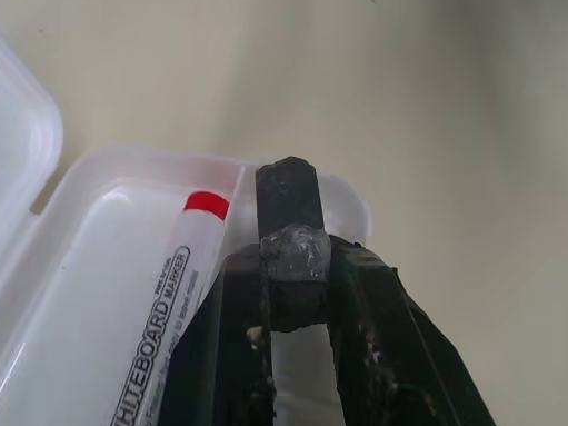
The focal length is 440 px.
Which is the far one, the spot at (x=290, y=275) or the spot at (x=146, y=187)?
the spot at (x=146, y=187)

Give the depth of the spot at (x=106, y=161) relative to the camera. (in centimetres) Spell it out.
fourteen centimetres

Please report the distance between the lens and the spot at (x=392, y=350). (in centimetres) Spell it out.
six centimetres

